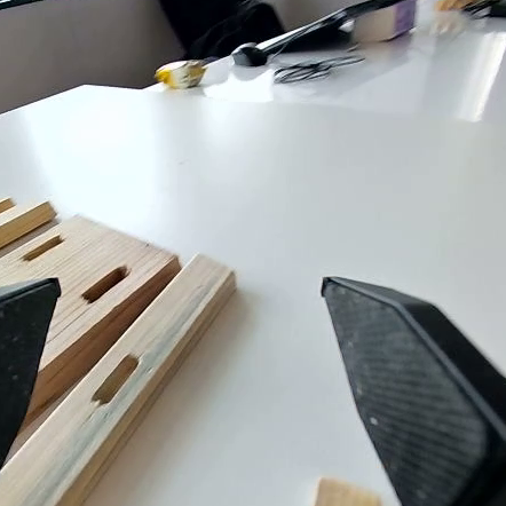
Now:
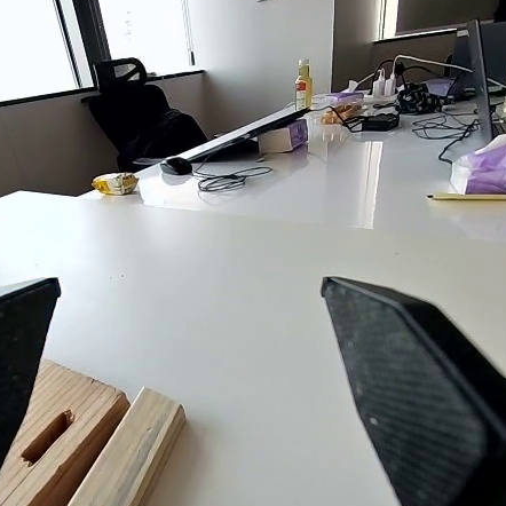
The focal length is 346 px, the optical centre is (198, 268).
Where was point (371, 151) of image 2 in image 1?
[494, 42]
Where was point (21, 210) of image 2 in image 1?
[83, 104]
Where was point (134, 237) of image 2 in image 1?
[197, 128]
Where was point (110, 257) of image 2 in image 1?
[172, 145]
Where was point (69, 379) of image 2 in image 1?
[125, 242]
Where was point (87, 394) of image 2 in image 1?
[142, 254]
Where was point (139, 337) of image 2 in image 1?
[195, 217]
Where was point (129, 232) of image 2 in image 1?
[193, 124]
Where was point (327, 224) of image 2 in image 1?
[424, 117]
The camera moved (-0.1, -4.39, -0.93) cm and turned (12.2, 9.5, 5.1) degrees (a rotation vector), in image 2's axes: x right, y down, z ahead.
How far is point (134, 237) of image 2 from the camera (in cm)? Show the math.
Same point in image 1: (197, 128)
Lens distortion: small
With the camera's turn undone = (197, 128) rotated by (-12.2, -9.5, -5.1) degrees = (132, 210)
Disparity in y = 210 - 237 = -27 px
Pixels from centre = 210 - 268 = -58 px
Depth = (focal length · move down - pixels from centre · move ahead) / disparity = (346 · (-4.39) - (-58) · (-0.93)) / (-27) = (-1518.94 - 53.94) / (-27) = -1572.88 / (-27) = 58.3 cm
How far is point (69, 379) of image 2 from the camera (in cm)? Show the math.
Same point in image 1: (125, 242)
Lens distortion: small
With the camera's turn undone = (125, 242) rotated by (-12.2, -9.5, -5.1) degrees = (62, 326)
Disparity in y = 326 - 379 = -53 px
Pixels from centre = 326 - 268 = 58 px
Depth = (focal length · move down - pixels from centre · move ahead) / disparity = (346 · (-4.39) - 58 · (-0.93)) / (-53) = (-1518.94 - (-53.94)) / (-53) = -1465 / (-53) = 27.6 cm
